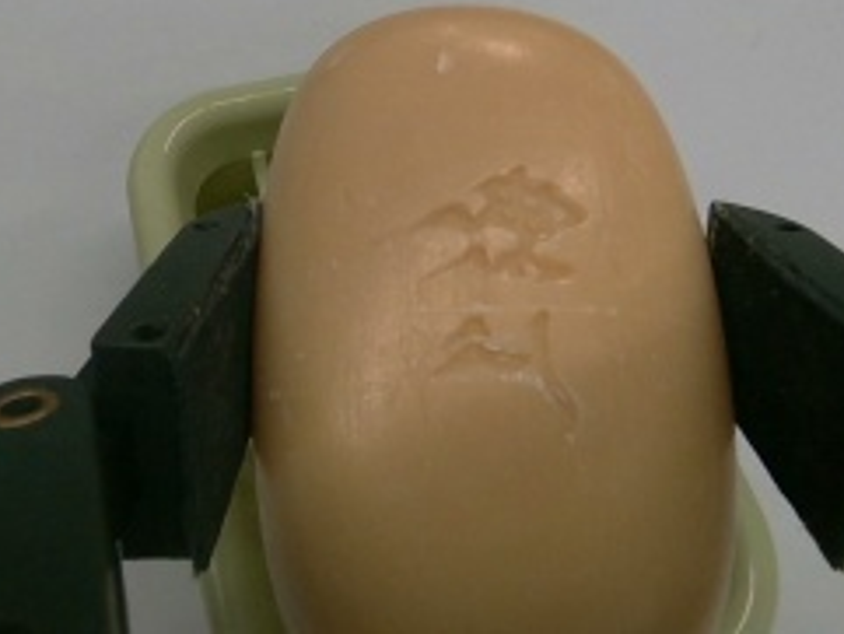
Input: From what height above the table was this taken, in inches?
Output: 6.1 inches
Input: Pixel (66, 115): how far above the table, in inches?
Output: 0.0 inches
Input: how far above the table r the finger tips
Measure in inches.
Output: 2.1 inches
